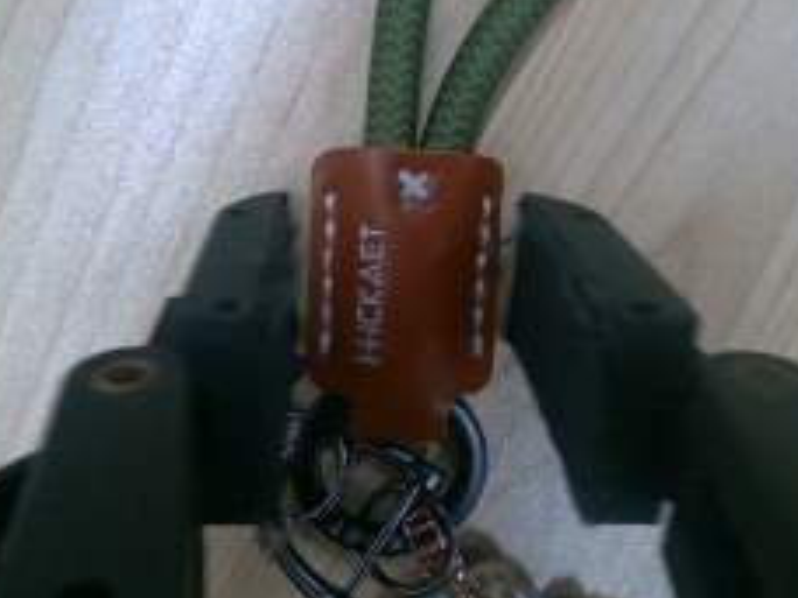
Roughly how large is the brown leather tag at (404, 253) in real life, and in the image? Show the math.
True size ≈ 3.9 cm
Edges: (395, 440), (409, 150)
Apparent size = sqrt((409 - 395)^2 + (440 - 150)^2) = 290 px
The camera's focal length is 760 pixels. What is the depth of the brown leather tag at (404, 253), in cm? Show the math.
Depth = focal length * true size / apparent size = 760 * 3.9 / 290 = 10.2 cm
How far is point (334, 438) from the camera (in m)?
0.108
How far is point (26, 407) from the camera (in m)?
0.112
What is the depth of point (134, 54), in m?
0.106
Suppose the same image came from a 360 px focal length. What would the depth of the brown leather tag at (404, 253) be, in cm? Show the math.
Depth = focal length * true size / apparent size = 360 * 3.9 / 290 = 4.8 cm
